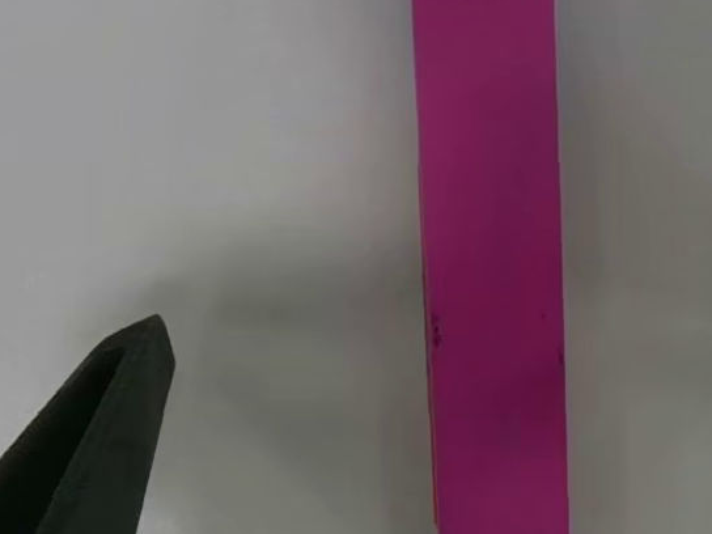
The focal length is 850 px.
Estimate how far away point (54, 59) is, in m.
0.132
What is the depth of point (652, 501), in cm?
14.0
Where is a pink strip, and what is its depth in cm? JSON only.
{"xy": [496, 343], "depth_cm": 11.4}
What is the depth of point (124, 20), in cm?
13.1
